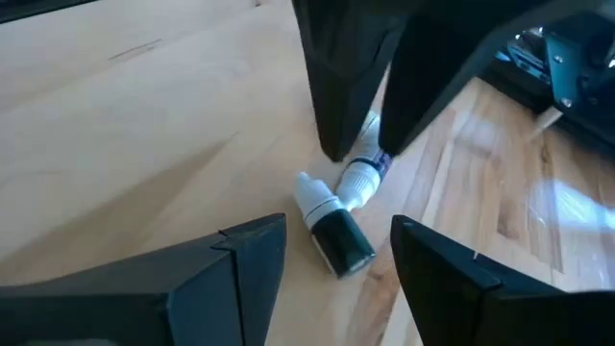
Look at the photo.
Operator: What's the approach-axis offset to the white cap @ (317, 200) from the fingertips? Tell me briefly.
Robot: 0.021 metres.
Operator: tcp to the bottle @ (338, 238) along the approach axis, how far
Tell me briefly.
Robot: The bottle @ (338, 238): 0.008 metres.
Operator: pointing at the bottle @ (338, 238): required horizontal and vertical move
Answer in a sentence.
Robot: It needs 0.001 metres to the left and 0.010 metres down.
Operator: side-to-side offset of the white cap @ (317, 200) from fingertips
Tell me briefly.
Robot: 0.009 metres to the left, approximately.
